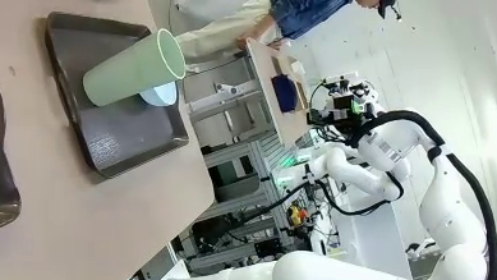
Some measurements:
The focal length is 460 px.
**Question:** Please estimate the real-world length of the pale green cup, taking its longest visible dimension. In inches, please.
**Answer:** 6.9

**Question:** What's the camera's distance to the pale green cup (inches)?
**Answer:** 27.1

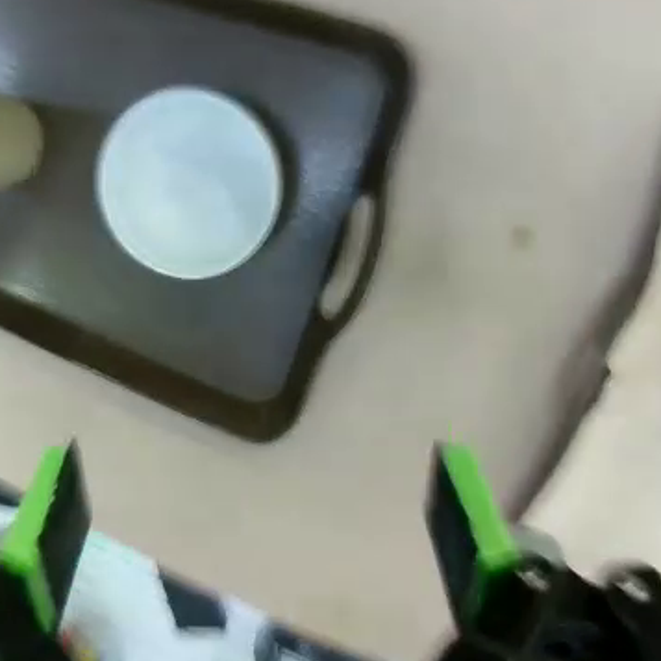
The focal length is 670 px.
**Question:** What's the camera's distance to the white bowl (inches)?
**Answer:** 16.9

